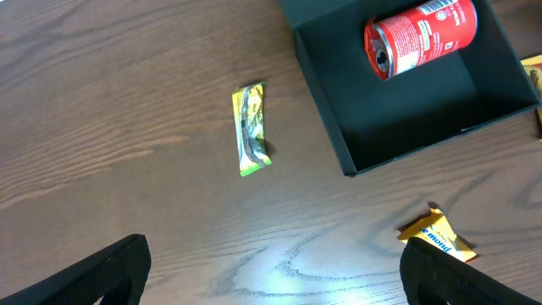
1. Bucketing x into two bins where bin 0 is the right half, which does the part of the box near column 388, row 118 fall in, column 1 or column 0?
column 0
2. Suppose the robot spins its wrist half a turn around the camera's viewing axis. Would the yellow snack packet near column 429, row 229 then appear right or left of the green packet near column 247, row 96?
left
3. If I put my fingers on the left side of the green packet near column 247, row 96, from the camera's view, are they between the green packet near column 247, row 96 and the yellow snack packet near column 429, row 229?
no
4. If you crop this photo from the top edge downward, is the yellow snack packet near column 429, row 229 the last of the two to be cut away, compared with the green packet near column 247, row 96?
yes
